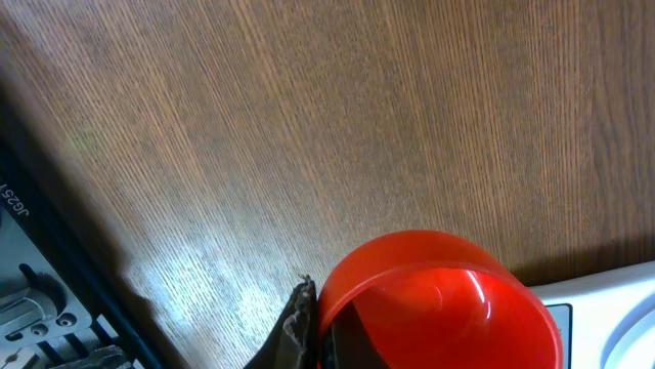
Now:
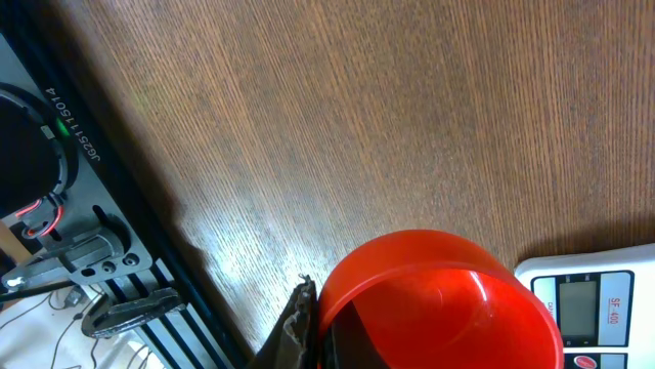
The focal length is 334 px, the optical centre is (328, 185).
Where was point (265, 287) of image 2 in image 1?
[220, 334]
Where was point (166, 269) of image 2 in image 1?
[109, 325]
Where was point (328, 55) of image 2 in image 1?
[279, 105]
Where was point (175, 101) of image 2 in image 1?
[117, 149]
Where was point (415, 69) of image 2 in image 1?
[365, 118]
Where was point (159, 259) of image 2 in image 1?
[100, 316]
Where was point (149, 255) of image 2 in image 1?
[88, 314]
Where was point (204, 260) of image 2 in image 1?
[153, 311]
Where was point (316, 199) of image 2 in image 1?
[271, 244]
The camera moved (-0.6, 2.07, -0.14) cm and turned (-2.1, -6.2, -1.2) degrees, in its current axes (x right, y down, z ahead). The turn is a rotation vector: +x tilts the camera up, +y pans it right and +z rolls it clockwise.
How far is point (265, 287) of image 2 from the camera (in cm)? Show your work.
In image 1: (220, 334)
Lens distortion: small
Without the rotation = (220, 334) rotated by (2.1, 6.2, 1.2) degrees = (257, 314)
Parallax in y = 314 - 287 = 27 px
Pixels from centre = 314 - 185 = 129 px
Depth = (focal length * move down - pixels from centre * move ahead) / parallax = (334 * 2.07 - 129 * (-0.14)) / 27 = (691.38 - (-18.06)) / 27 = 709.44 / 27 = 26.3 cm
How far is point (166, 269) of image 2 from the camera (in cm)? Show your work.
In image 1: (109, 325)
Lens distortion: small
Without the rotation = (109, 325) rotated by (2.1, 6.2, 1.2) degrees = (157, 299)
Parallax in y = 299 - 269 = 30 px
Pixels from centre = 299 - 185 = 114 px
Depth = (focal length * move down - pixels from centre * move ahead) / parallax = (334 * 2.07 - 114 * (-0.14)) / 30 = (691.38 - (-15.96)) / 30 = 707.34 / 30 = 23.6 cm
